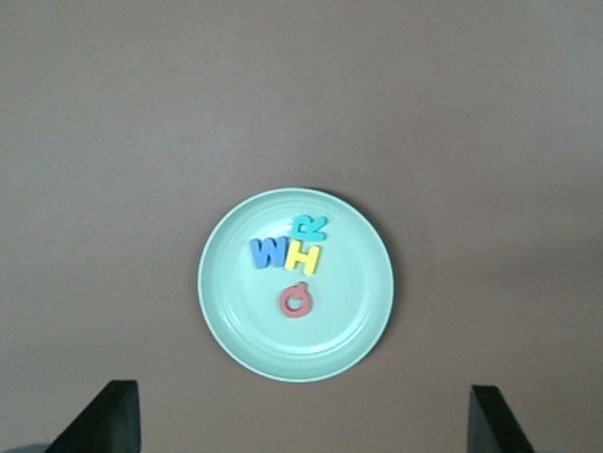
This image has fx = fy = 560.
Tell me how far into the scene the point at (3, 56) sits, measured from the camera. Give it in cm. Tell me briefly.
Maybe 62 centimeters.
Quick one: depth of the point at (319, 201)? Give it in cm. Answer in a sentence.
It's roughly 57 centimeters from the lens.
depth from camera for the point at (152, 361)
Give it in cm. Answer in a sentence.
Its depth is about 64 centimeters.
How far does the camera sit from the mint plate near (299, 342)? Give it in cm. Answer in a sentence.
That's 60 centimeters.
